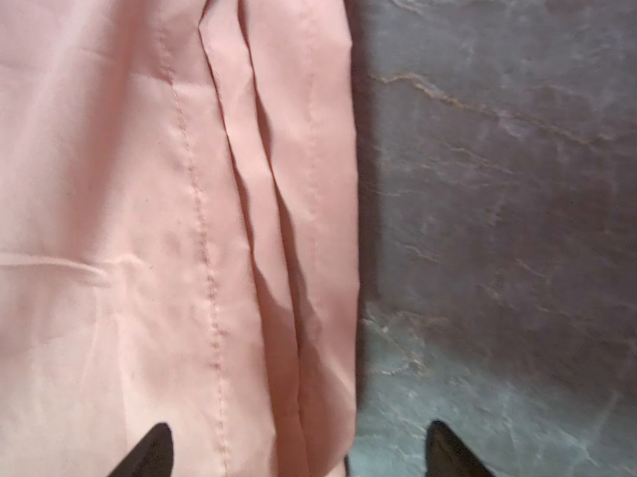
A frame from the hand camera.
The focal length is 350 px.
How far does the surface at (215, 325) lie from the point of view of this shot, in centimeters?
~12.7 centimeters
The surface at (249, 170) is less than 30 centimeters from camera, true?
yes
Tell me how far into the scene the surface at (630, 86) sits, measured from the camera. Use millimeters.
~132 millimeters
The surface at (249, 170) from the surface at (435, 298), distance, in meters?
~0.085 meters
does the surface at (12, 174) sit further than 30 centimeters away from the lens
no
